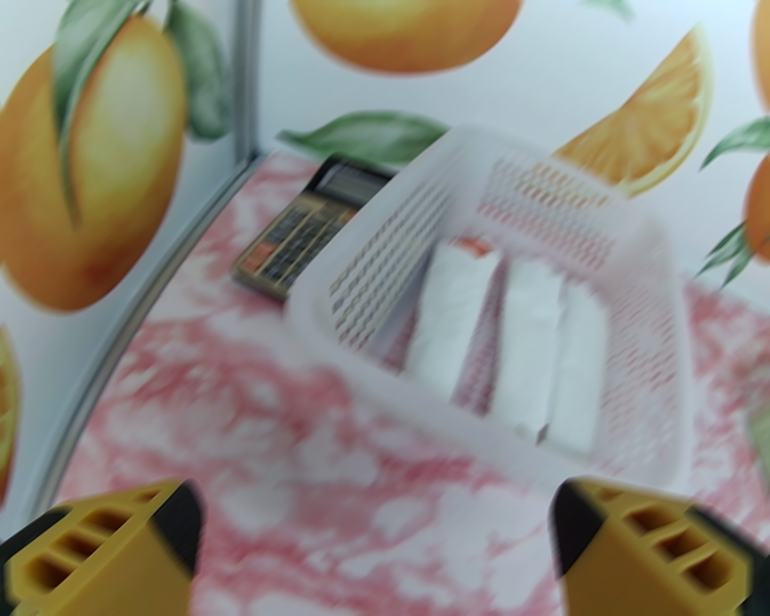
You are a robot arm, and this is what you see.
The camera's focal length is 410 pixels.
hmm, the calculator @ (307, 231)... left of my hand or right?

Confirmed: left.

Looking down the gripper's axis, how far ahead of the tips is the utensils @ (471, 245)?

0.29 meters forward.

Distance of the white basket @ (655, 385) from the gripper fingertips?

Around 0.26 meters to the white basket @ (655, 385).

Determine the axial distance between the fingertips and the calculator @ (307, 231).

Estimated 0.31 meters.

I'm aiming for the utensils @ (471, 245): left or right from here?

I'd say right.

